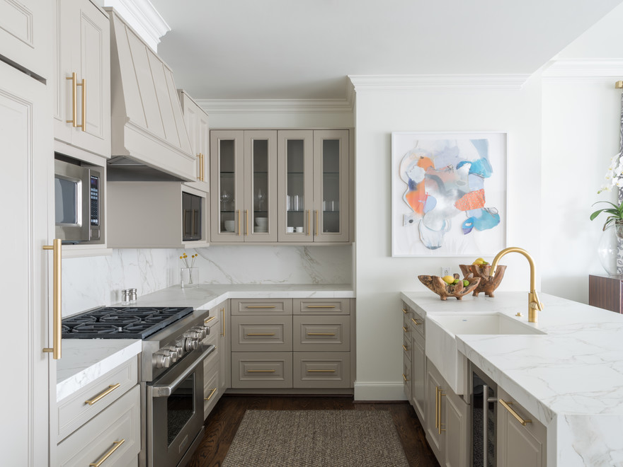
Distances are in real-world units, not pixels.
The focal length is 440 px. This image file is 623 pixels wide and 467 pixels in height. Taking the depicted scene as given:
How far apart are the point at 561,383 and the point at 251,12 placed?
2.33 meters

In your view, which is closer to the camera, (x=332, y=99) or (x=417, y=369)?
(x=417, y=369)

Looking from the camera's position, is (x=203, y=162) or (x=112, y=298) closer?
(x=112, y=298)

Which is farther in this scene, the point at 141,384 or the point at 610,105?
the point at 610,105

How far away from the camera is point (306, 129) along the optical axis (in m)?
3.80

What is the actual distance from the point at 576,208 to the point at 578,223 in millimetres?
138

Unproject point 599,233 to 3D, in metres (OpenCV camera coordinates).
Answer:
(2.52, 0.00, 3.82)

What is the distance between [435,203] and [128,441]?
2.63 m

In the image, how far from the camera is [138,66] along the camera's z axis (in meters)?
2.11

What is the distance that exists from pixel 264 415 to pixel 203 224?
1564 mm

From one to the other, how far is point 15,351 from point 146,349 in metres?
0.91

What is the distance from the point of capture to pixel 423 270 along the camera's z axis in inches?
138

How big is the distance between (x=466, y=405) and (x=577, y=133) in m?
3.07

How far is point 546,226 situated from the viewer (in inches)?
152

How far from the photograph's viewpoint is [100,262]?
2668mm

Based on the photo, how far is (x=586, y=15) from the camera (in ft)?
8.30

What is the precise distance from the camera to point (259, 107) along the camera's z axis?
13.5 feet

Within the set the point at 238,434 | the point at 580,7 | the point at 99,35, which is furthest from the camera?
the point at 238,434

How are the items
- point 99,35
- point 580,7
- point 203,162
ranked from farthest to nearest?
1. point 203,162
2. point 580,7
3. point 99,35

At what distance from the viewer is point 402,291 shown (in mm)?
3514

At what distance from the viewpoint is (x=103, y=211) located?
6.15 ft

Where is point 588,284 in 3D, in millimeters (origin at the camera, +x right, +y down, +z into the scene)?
(2422, 449, 3813)

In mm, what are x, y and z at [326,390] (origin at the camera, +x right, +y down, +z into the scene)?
(123, 1333, 3684)
